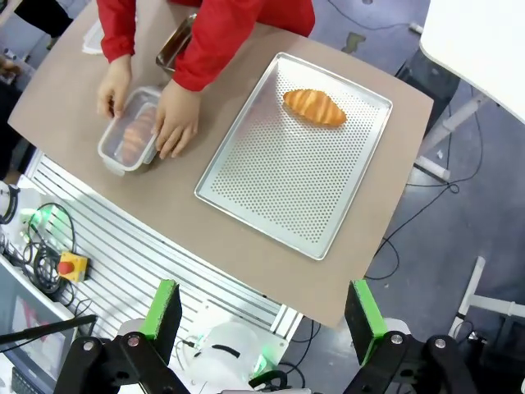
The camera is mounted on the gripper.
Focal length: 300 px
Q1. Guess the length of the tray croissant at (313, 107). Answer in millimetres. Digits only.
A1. 134

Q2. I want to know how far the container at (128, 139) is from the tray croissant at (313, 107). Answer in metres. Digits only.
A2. 0.429

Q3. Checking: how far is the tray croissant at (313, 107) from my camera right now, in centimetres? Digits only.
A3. 60.7

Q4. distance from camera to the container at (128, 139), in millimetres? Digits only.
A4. 638

